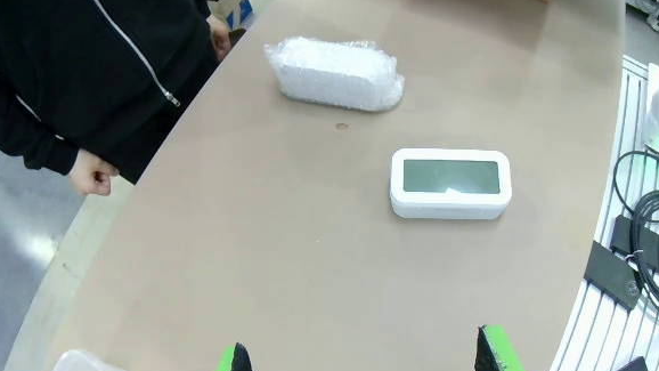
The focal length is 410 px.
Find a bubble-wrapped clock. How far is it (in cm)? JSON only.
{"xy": [333, 74], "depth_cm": 48.3}
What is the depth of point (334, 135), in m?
0.535
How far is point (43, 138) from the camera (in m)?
0.544
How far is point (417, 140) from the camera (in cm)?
51.8
